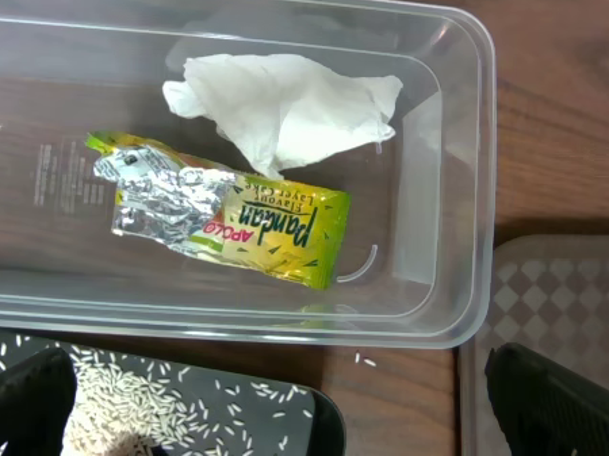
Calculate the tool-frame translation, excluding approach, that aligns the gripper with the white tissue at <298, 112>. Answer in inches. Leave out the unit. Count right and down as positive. (0.3, -0.9)
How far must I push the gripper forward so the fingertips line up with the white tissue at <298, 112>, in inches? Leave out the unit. 5.4
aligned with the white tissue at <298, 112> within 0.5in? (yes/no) No.
